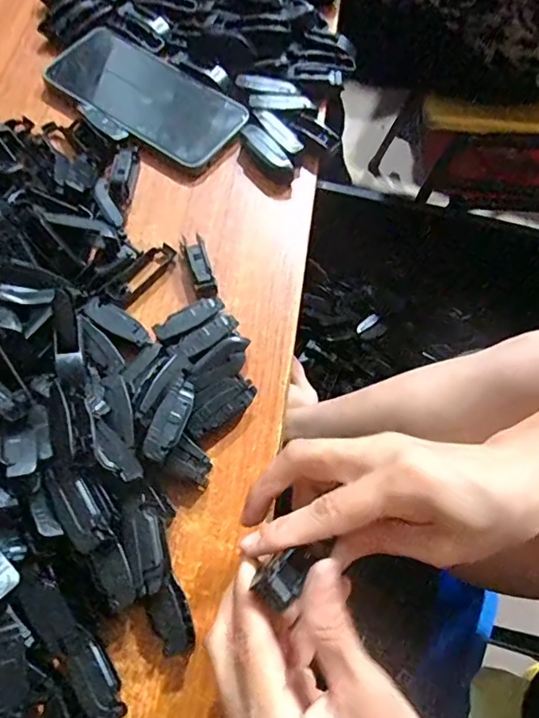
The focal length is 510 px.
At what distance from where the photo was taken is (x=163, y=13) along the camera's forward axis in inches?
18.06

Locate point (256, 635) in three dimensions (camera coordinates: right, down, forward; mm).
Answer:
(-5, 114, 206)

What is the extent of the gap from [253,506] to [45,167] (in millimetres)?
285

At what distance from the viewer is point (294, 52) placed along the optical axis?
437 millimetres

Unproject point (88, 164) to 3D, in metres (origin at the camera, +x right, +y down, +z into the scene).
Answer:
(-0.133, -0.143, 0.379)

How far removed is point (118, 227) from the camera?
1.180ft

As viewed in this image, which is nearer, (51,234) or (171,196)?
(51,234)

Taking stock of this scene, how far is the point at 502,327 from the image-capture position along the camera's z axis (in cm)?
79.7

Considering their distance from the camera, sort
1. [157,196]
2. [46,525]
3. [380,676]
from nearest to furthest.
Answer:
1. [380,676]
2. [46,525]
3. [157,196]

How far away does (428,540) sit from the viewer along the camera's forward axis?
0.716 ft

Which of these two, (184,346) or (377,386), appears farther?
(377,386)

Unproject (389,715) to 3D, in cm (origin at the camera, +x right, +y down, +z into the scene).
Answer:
(4.7, 13.8, 19.1)

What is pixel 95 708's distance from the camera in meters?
0.24

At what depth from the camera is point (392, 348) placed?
80.3 cm

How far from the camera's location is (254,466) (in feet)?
1.00

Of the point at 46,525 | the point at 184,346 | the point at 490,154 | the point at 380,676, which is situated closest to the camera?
the point at 380,676

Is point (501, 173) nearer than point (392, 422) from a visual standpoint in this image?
No

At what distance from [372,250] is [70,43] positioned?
494mm

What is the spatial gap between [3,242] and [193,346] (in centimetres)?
13.6

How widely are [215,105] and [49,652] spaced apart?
395 mm

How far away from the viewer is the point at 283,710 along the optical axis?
191mm

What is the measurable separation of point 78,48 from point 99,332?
0.924ft

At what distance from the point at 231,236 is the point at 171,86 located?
153 millimetres
